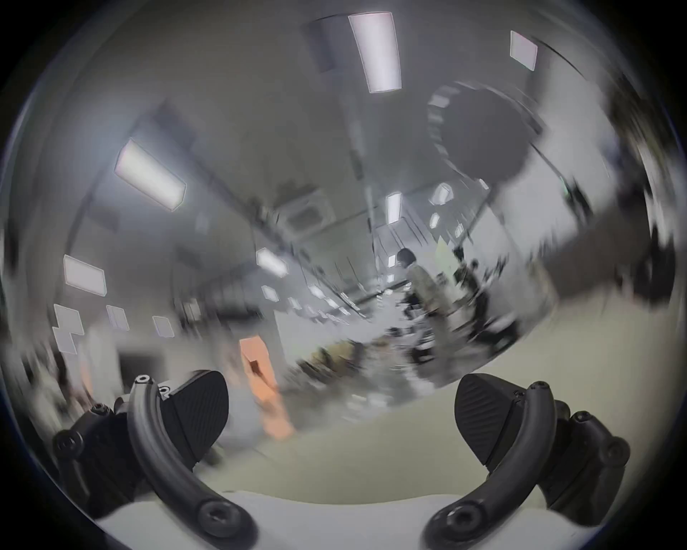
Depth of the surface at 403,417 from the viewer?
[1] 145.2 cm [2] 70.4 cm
2
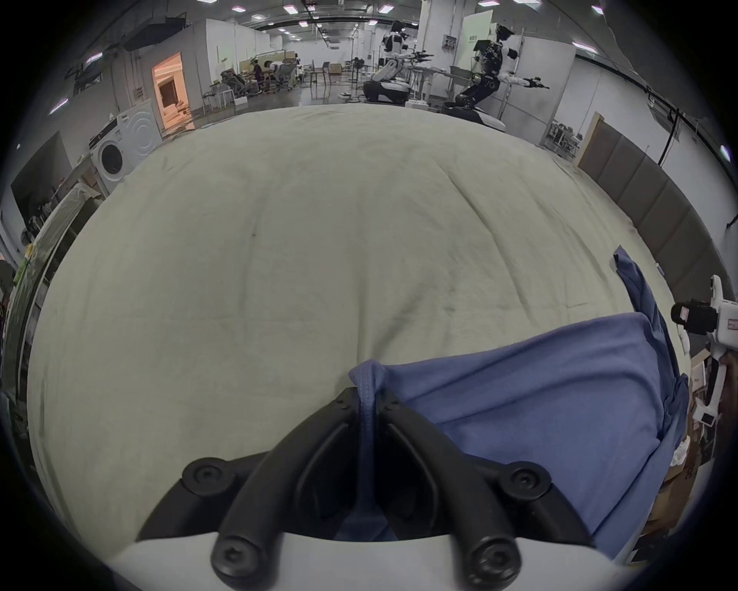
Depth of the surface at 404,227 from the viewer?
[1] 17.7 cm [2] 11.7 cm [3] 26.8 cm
1
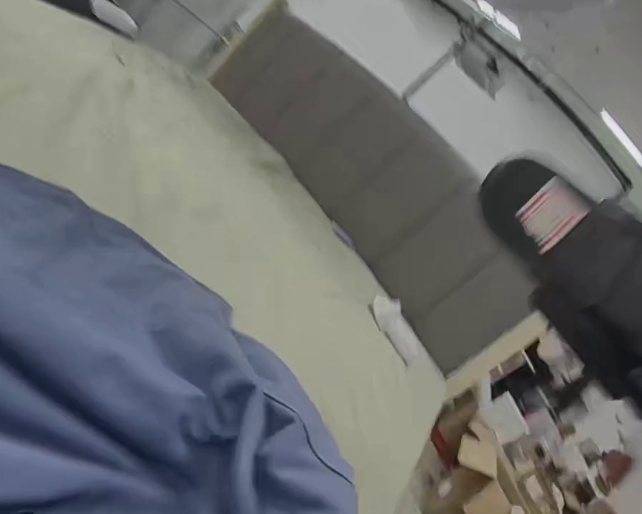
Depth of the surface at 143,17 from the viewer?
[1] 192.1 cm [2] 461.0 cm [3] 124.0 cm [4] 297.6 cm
4
